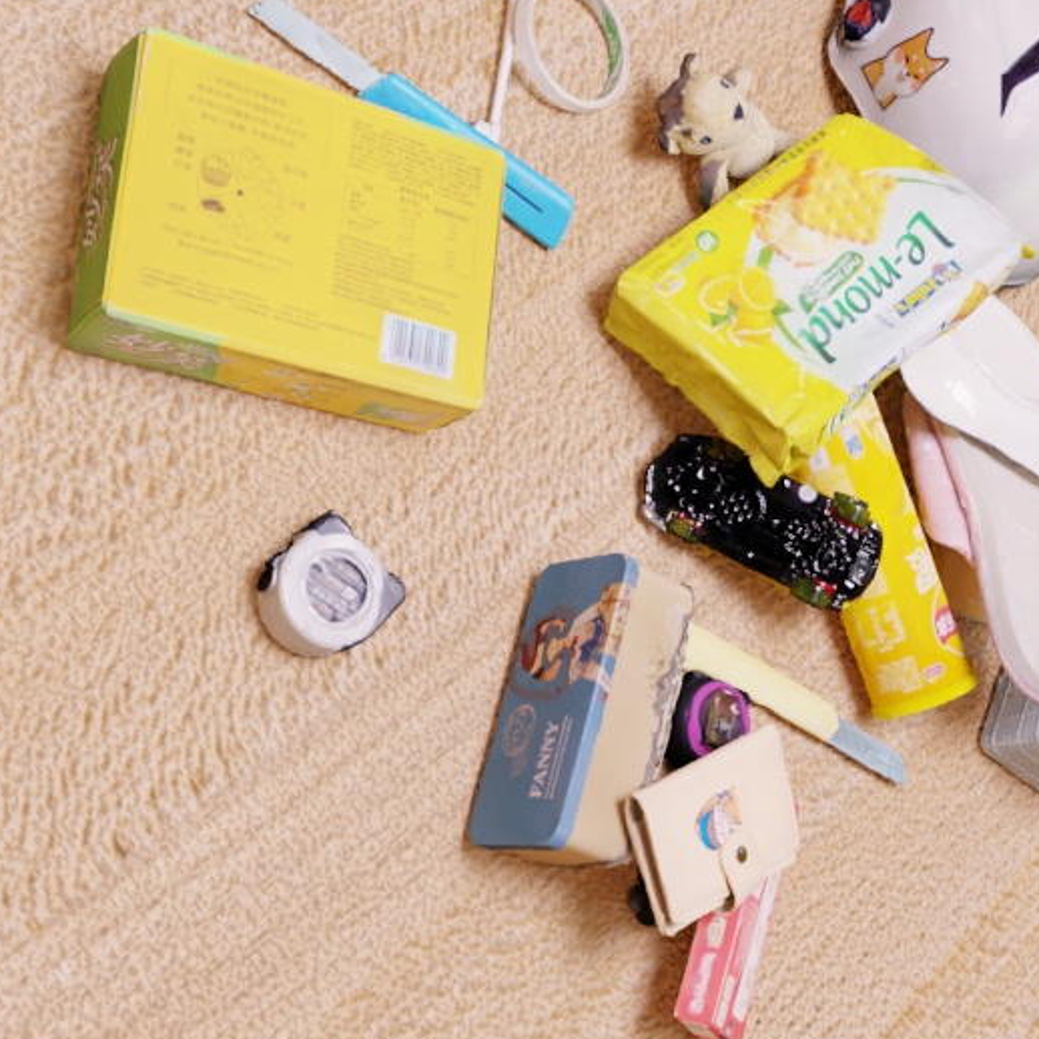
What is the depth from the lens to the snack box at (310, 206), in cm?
97.3
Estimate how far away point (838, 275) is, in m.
1.102
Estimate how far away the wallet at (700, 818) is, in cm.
100.9
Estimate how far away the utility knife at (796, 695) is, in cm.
114.8
